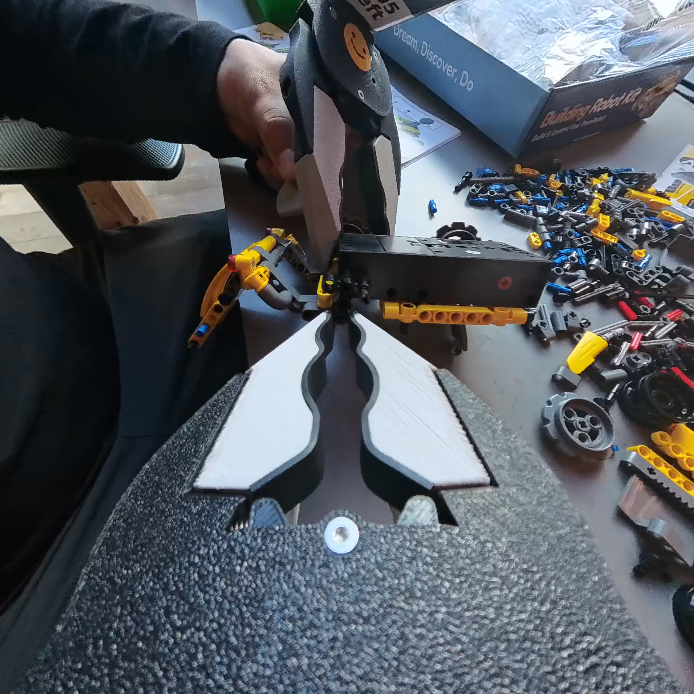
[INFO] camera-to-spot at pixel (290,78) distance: 160mm.
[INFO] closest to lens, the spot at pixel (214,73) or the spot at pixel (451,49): The spot at pixel (214,73).
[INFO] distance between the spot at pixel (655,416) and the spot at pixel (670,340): 74mm.
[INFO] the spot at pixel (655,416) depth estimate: 176mm.
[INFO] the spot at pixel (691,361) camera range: 200mm.
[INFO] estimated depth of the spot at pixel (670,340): 210mm.
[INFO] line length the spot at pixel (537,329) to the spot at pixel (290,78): 217mm.
